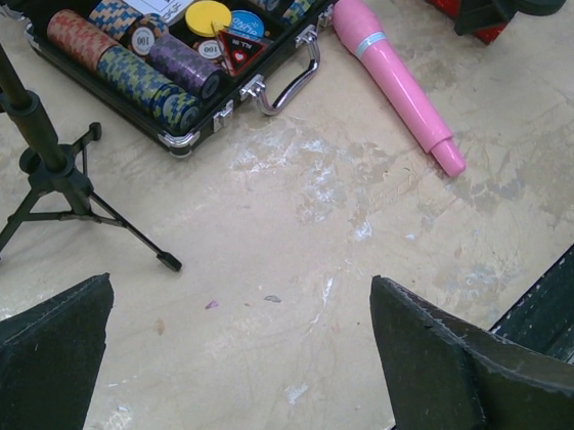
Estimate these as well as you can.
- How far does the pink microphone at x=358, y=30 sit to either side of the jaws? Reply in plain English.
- 4.4 inches to the right or so.
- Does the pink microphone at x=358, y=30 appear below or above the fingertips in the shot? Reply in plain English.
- In the shot, the pink microphone at x=358, y=30 is above the fingertips.
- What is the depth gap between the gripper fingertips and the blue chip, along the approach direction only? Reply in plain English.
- It's 15.8 inches.
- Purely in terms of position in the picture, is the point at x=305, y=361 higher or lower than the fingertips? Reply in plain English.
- The point at x=305, y=361 is lower in the picture.
